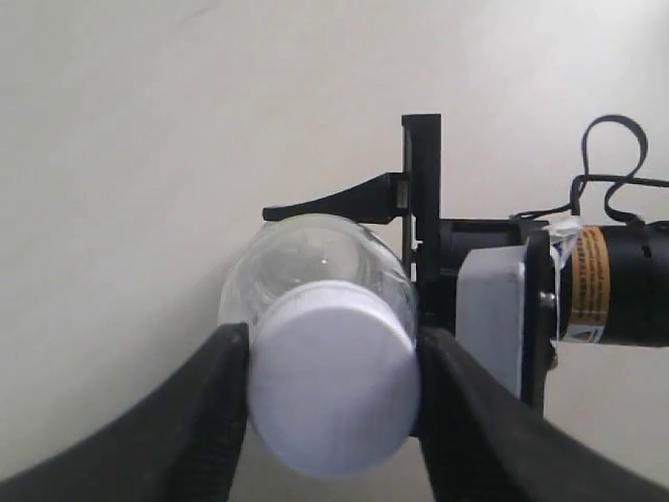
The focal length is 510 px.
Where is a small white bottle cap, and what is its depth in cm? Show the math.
Position in the image: (336, 377)
Opposite edges: (250, 373), (418, 386)
Span in the image = sqrt((418 - 250)**2 + (386 - 373)**2) = 169 px
Physical span ~ 3.4 cm
Depth = focal length * physical span / span in the image = 510 * 3.4 / 169 = 10.3 cm
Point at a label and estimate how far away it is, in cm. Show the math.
Position in the image: (591, 269)
Opposite edges: (583, 341), (596, 227)
Span in the image = sqrt((596 - 583)**2 + (341 - 227)**2) = 115 px
Physical span ~ 5.1 cm
Depth = focal length * physical span / span in the image = 510 * 5.1 / 115 = 22.6 cm
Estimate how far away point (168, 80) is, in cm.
36.1
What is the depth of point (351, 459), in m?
0.070
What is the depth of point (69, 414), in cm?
29.6
